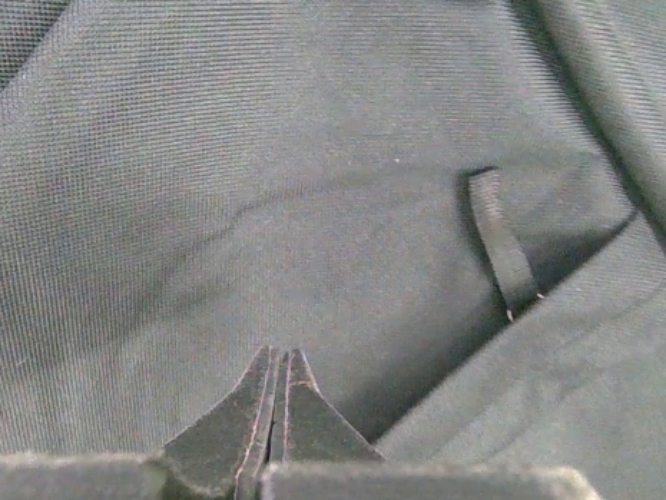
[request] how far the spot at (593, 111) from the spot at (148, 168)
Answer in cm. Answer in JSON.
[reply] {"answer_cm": 12.4}
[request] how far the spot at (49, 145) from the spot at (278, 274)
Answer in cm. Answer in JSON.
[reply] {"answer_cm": 7.1}
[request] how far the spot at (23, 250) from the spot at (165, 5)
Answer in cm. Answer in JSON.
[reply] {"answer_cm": 7.0}
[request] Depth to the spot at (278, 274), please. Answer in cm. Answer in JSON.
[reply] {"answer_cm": 17.0}
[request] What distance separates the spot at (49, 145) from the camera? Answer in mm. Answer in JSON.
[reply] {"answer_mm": 133}
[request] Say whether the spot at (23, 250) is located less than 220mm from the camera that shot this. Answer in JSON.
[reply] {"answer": true}
